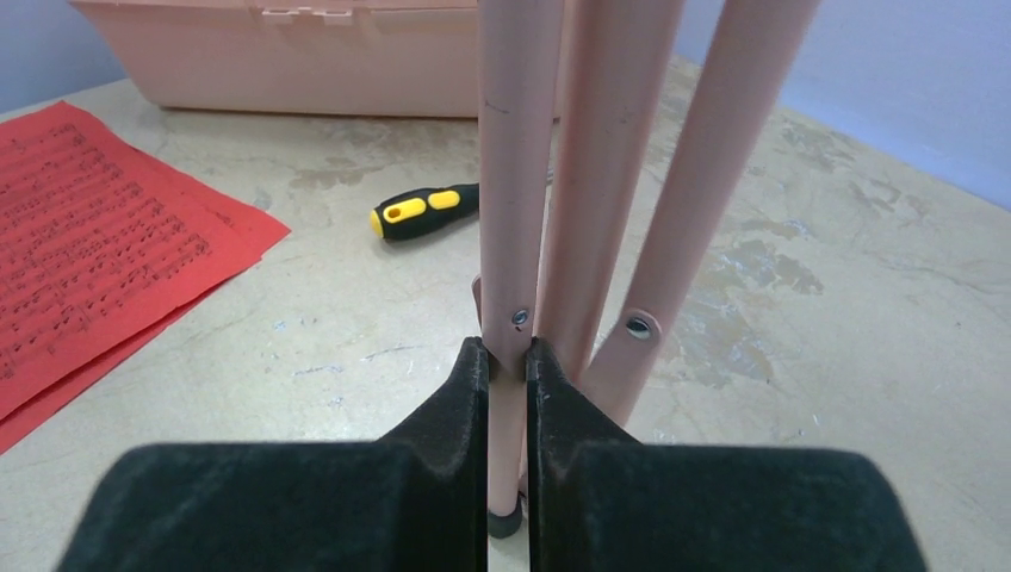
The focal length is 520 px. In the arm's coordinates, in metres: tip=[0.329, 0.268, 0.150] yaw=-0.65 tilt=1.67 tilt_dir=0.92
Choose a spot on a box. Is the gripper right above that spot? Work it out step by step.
Box: pixel (285, 56)
Spot straight below the gripper: (509, 347)
Error right in the picture ~ -0.185 m
Error up in the picture ~ 0.333 m
Picture right, in the arm's axes = (cos(yaw), sin(yaw)) = (cos(-0.65), sin(-0.65)) = (0.796, -0.605)
Picture up, in the arm's axes = (-sin(yaw), cos(yaw)) = (0.605, 0.796)
Move = error right * picture right + error up * picture up = -0.185 * (0.796, -0.605) + 0.333 * (0.605, 0.796) = (0.054, 0.377) m
Target = tip + move = (0.329, 0.268) + (0.054, 0.377) = (0.383, 0.645) m
Distance to move = sqrt(0.054**2 + 0.377**2) = 0.381 m
Lined up (within 0.02 m)? 0.381 >= 0.02, so no
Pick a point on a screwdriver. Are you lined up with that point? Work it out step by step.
Screwdriver: pixel (419, 211)
Spot straight below the gripper: (509, 347)
Error right in the picture ~ -0.065 m
Error up in the picture ~ 0.193 m
Picture right, in the arm's axes = (cos(yaw), sin(yaw)) = (cos(-0.65), sin(-0.65)) = (0.796, -0.605)
Picture up, in the arm's axes = (-sin(yaw), cos(yaw)) = (0.605, 0.796)
Move = error right * picture right + error up * picture up = -0.065 * (0.796, -0.605) + 0.193 * (0.605, 0.796) = (0.065, 0.193) m
Target = tip + move = (0.329, 0.268) + (0.065, 0.193) = (0.394, 0.461) m
Distance to move = sqrt(0.065**2 + 0.193**2) = 0.204 m
Lined up (within 0.02 m)? 0.204 >= 0.02, so no
